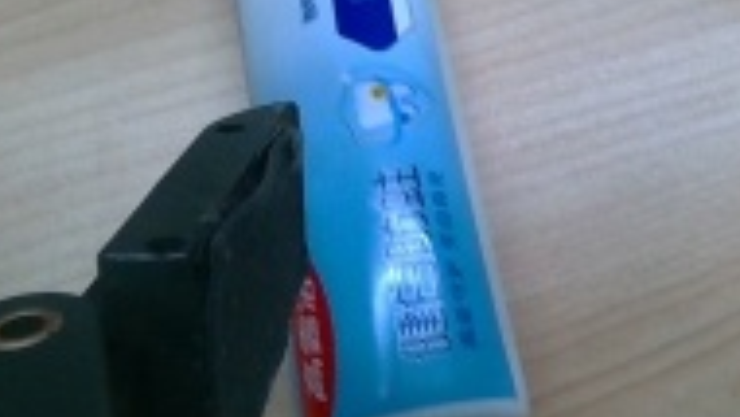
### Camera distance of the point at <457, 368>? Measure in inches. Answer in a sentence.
From the viewpoint of this photo, the point at <457, 368> is 5.2 in away.

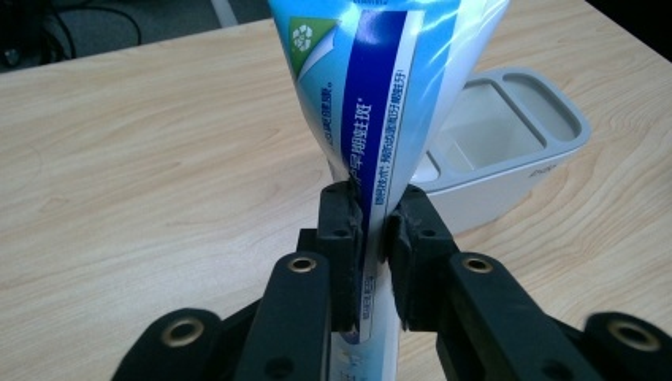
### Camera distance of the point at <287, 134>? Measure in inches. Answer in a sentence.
From the viewpoint of this photo, the point at <287, 134> is 13.4 in away.

